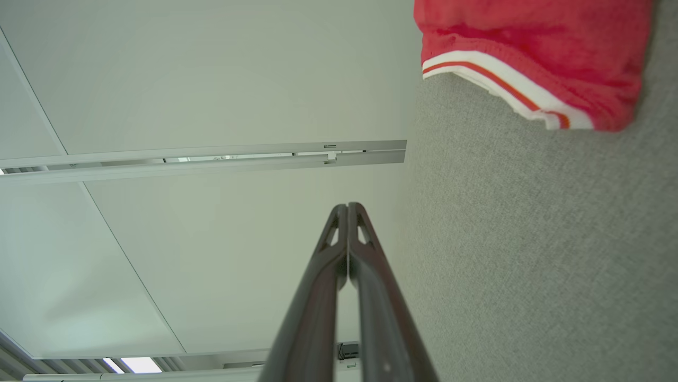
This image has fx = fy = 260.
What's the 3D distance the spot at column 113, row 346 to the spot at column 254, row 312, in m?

Straight line: 0.834 m.

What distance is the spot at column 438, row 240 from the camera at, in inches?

That's 11.4 in.

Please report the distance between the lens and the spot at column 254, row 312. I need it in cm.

117.7 cm from the camera.

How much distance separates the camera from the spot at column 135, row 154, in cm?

76.5 cm.

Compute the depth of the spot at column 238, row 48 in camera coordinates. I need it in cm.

63.6 cm from the camera.

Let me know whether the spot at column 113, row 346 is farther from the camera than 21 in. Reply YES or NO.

YES.

